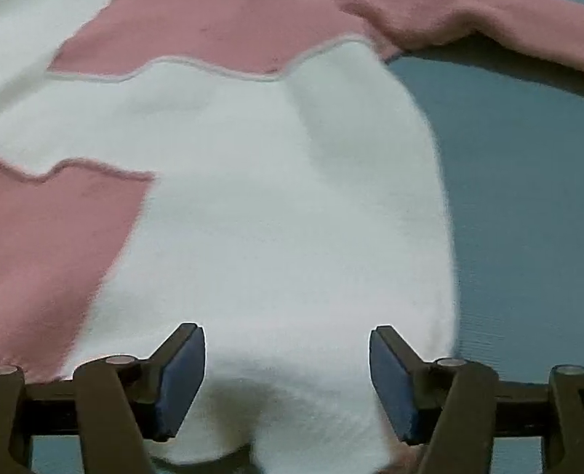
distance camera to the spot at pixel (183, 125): 28.8cm.
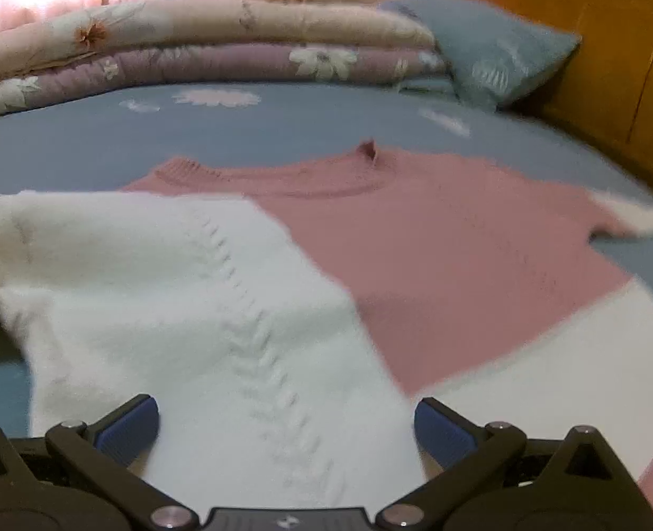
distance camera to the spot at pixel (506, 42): 84.5cm.
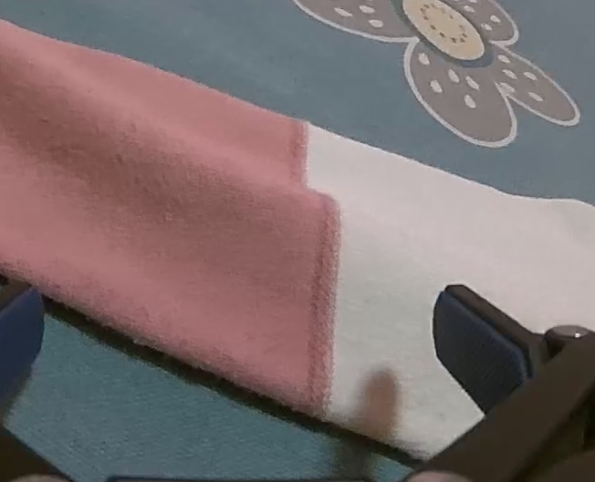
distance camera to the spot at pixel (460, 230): 23.1cm.
